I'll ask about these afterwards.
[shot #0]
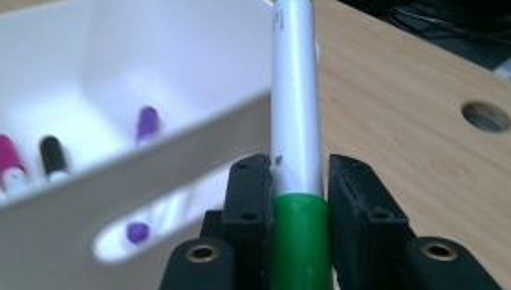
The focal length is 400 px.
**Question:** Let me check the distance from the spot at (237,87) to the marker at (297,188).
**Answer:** They're about 8 inches apart.

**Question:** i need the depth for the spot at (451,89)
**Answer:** Estimated at 17 inches.

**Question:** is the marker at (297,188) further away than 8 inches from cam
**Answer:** no

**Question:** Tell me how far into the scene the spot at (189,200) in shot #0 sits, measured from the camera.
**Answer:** Its depth is about 12 inches.

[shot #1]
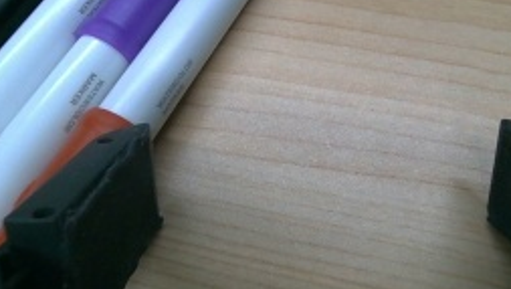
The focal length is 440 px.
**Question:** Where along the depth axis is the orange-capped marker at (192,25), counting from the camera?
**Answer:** 4 inches.

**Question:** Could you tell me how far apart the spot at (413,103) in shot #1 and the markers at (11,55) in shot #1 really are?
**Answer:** They're about 4 inches apart.

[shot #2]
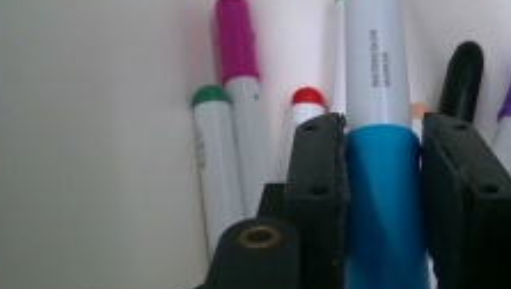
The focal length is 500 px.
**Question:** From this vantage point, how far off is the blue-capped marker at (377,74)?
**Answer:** The depth is 4 inches.

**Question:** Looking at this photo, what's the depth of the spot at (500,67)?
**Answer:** The spot at (500,67) sits about 9 inches away.

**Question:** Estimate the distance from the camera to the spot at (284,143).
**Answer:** 9 inches.

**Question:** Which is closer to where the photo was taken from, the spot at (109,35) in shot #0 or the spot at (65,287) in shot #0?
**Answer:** Closer: the spot at (65,287) in shot #0

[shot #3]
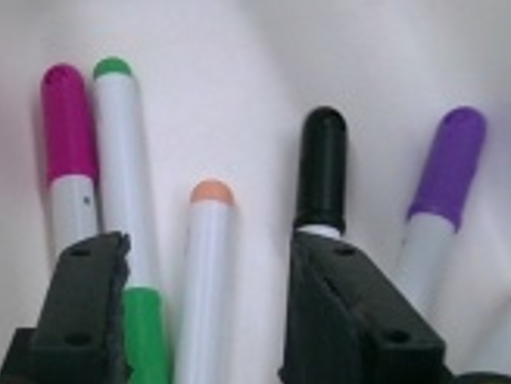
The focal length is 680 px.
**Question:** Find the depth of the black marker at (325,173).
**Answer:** Depth: 9 inches.

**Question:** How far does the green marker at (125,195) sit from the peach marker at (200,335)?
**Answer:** Approximately 2 inches.

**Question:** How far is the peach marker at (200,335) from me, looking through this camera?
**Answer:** The peach marker at (200,335) sits about 8 inches away.

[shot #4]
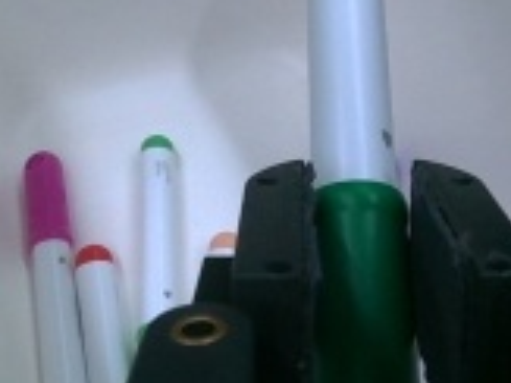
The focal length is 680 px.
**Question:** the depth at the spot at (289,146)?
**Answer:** Roughly 12 inches.

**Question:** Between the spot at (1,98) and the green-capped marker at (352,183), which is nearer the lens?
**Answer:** The green-capped marker at (352,183) is closest.

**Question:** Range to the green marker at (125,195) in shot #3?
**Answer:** About 9 inches from the camera.

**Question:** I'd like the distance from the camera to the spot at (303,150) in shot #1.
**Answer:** 4 inches, roughly.

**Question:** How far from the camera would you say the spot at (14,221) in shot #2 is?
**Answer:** The camera is 3 inches from the spot at (14,221) in shot #2.

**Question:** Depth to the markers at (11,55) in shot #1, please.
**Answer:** About 4 inches from the camera.

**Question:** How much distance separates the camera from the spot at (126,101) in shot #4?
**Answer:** Depth: 13 inches.

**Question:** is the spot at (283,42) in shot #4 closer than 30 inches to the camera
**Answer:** yes

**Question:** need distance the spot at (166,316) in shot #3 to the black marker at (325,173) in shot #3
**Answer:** The distance is about 3 inches.

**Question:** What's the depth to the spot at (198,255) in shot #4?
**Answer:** It's roughly 11 inches from the lens.

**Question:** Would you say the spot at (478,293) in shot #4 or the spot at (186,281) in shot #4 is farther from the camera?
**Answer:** It would be the spot at (186,281) in shot #4.

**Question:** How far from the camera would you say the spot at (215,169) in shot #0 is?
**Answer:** Roughly 7 inches from the viewpoint.

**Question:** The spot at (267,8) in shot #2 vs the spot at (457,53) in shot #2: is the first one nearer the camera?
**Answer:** no

